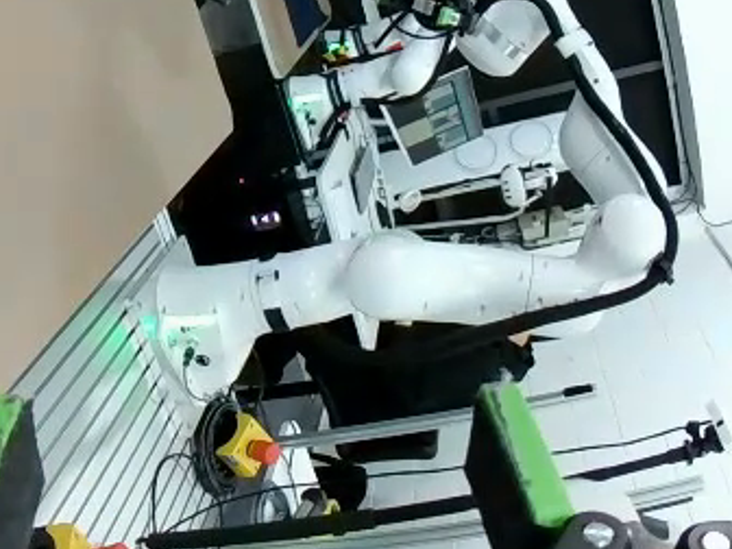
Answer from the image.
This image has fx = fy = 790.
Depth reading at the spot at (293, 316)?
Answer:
roughly 1.10 meters
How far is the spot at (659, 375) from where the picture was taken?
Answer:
roughly 3.84 meters
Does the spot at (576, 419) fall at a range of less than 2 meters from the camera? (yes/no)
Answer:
no
